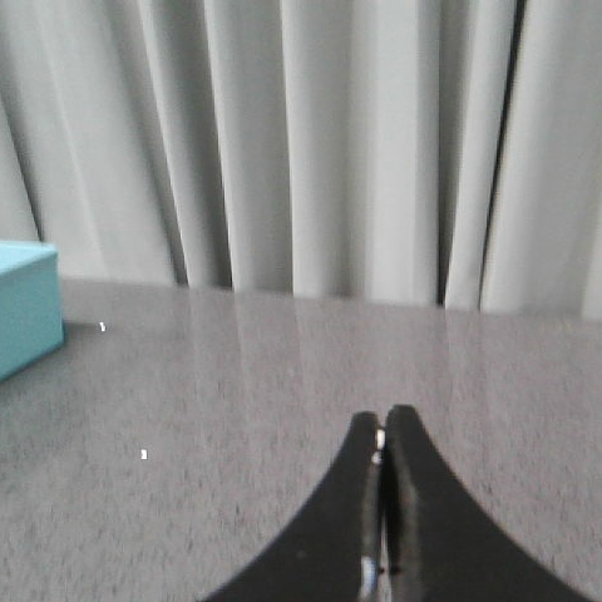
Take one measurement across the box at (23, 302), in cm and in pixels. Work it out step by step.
True size ≈ 12.9 cm
Edges: (23, 242), (23, 366)
Size in pixels = 366 - 242 = 124 px
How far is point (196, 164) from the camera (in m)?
0.79
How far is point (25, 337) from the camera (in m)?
0.60
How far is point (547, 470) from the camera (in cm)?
44.6
